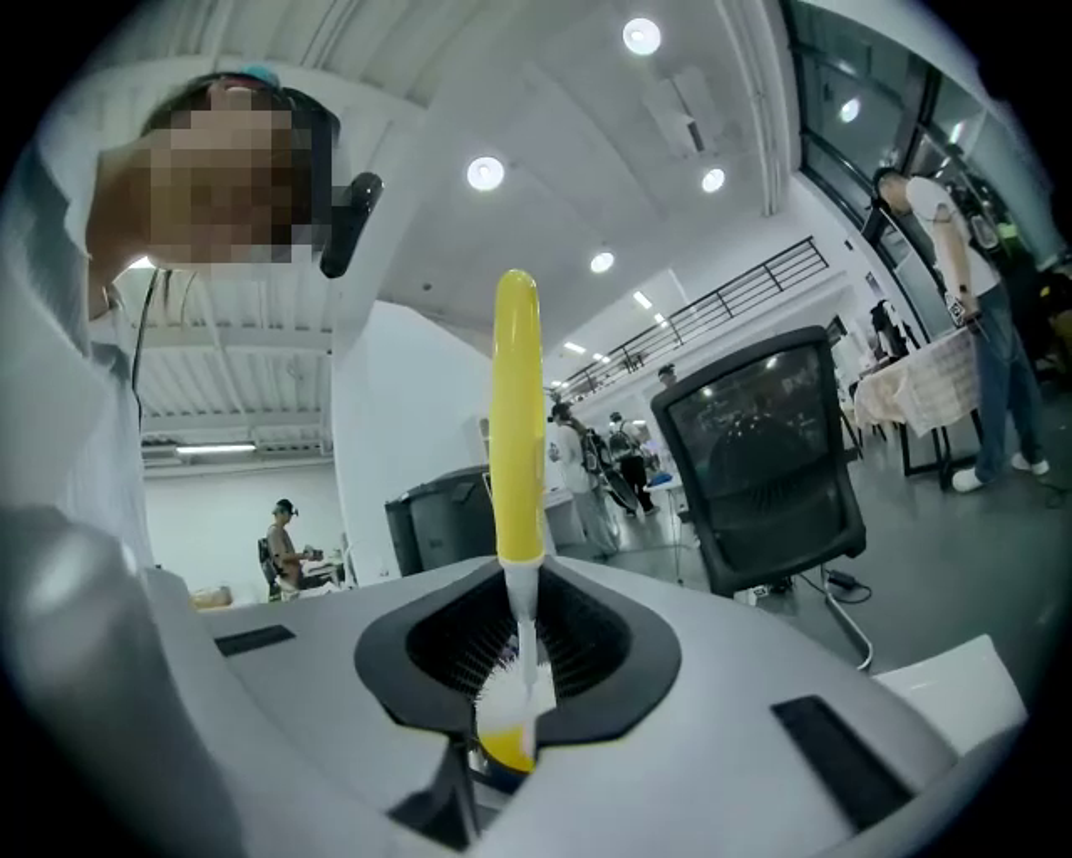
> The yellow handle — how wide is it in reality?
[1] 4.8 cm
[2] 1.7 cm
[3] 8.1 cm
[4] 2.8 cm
[2]
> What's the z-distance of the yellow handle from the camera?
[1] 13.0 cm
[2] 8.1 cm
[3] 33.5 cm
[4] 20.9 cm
[2]
